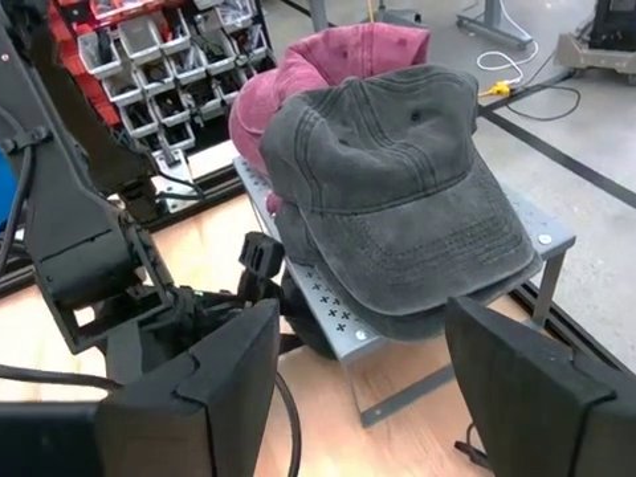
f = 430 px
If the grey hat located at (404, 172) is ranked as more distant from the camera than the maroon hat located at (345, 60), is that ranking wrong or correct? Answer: wrong
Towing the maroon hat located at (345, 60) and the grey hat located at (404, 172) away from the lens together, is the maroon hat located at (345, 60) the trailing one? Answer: no
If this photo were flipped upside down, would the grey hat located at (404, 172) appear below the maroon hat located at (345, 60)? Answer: no
